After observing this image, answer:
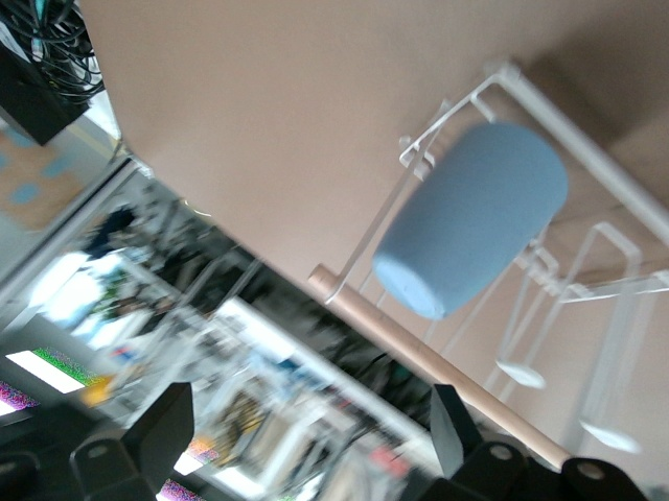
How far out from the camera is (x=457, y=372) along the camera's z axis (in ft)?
0.890

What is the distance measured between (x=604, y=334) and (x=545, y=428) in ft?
1.557

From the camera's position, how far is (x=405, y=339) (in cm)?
26.1

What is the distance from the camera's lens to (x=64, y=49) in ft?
1.873

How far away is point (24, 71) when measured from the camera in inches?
25.03

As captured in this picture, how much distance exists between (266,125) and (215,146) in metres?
0.154

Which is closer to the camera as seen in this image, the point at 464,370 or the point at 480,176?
the point at 480,176

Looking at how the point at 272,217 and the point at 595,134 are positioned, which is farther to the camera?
the point at 272,217

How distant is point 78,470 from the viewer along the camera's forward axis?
0.317 ft

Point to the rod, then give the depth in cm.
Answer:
(418,351), 26.3 cm

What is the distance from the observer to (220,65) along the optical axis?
43.2cm

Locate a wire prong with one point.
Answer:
(566, 283)

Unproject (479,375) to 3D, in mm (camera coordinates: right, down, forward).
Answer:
(274, 233, 781)

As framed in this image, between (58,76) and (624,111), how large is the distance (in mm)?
777

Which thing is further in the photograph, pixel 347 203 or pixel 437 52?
pixel 347 203

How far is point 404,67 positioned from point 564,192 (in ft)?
0.501

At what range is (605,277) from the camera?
0.369m

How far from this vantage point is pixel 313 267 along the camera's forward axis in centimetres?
80.1

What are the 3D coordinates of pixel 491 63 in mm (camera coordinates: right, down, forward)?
(102, -127, 266)

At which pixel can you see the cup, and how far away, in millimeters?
(470, 219), 206 millimeters
